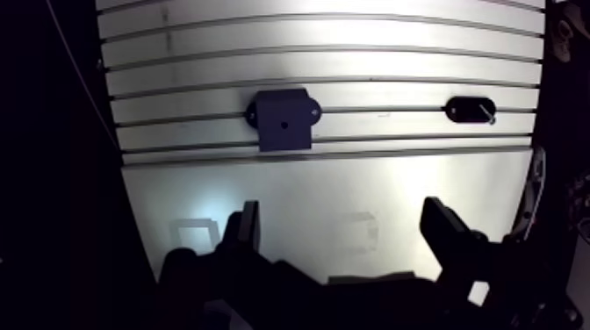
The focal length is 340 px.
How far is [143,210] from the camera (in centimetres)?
59.0

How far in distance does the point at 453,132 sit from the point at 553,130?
1.631 m

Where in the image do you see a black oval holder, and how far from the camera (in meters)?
[462,110], 0.507 meters

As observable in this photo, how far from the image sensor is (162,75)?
49.9cm

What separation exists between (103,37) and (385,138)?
506 mm

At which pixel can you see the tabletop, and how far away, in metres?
(351, 53), 0.488 metres

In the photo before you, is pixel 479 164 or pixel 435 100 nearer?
pixel 435 100

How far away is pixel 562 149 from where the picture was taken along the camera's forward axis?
155.6 cm

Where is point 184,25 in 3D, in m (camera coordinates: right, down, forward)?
(-0.151, -0.222, 0.472)

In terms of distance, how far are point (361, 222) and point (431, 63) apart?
0.309m

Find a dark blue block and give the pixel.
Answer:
(284,120)

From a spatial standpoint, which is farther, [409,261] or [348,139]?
[409,261]

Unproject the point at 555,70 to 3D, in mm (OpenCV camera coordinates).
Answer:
(1525, -548, 1365)

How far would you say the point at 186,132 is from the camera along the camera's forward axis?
1.777 feet

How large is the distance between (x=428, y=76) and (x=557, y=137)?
1.755 m

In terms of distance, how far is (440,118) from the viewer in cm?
53.1

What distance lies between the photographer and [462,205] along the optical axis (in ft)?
1.989

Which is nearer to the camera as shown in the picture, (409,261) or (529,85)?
(529,85)

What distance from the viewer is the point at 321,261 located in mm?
643

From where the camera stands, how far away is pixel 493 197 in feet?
1.917
